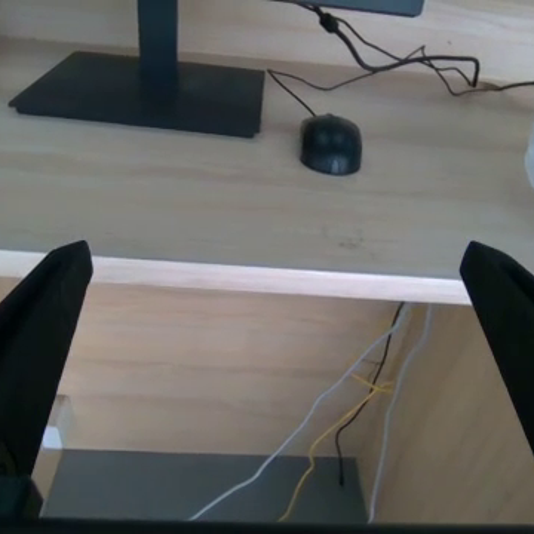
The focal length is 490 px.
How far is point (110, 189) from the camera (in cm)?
32.2
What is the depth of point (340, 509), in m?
1.085
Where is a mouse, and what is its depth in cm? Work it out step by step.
Position in the image: (331, 143)
Edge pixels: (301, 144), (361, 144)
Apparent span = 361 - 301 = 60 px
Actual span ~ 4.8 cm
Distance = focal length * actual span / apparent span = 490 * 4.8 / 60 = 39.2 cm
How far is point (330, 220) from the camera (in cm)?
31.9
